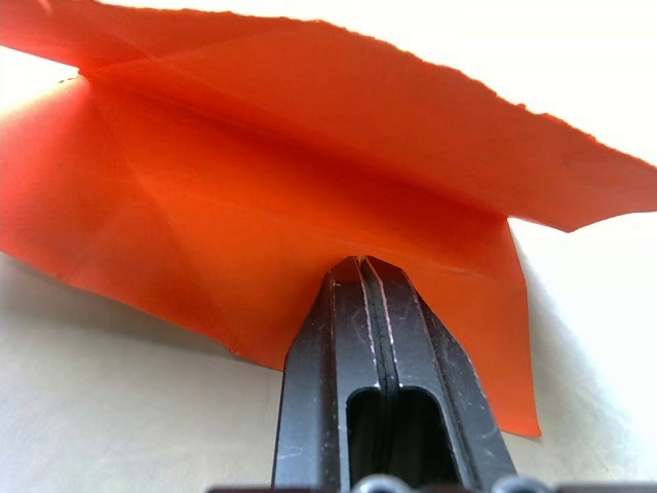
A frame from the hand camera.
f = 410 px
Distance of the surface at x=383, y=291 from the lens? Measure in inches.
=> 2.9 inches
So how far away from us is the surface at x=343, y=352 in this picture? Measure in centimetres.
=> 6.1 centimetres
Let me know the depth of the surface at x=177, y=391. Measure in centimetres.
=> 8.8 centimetres
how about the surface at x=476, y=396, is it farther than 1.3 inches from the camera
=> yep
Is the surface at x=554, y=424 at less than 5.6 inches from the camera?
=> yep
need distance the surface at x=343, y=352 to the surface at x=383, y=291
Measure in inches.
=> 0.7 inches
